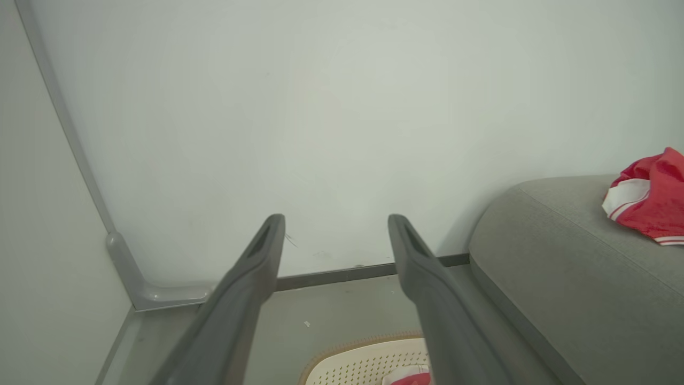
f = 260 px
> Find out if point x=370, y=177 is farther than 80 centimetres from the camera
no
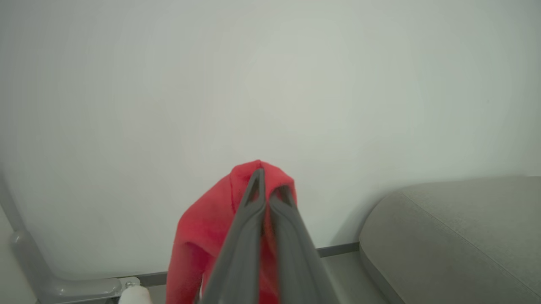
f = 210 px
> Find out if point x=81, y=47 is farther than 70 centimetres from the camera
no
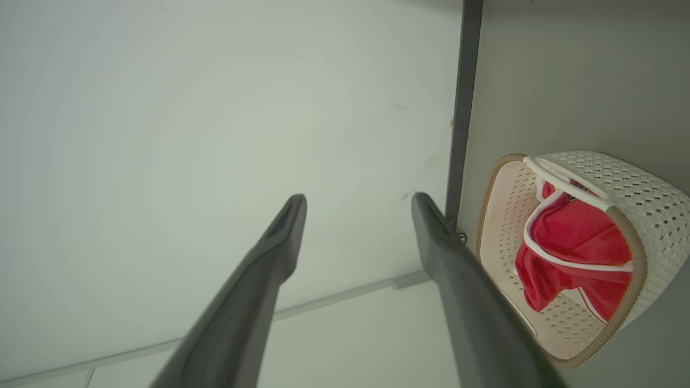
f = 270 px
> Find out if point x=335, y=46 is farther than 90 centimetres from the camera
no
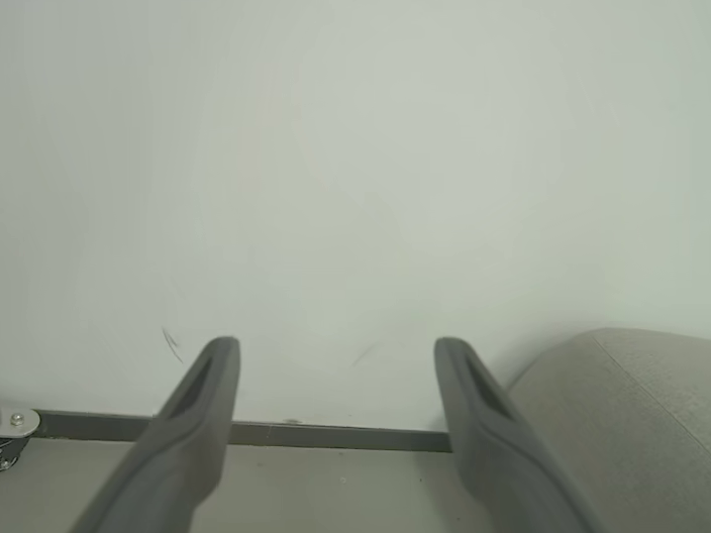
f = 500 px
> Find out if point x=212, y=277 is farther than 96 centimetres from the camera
no
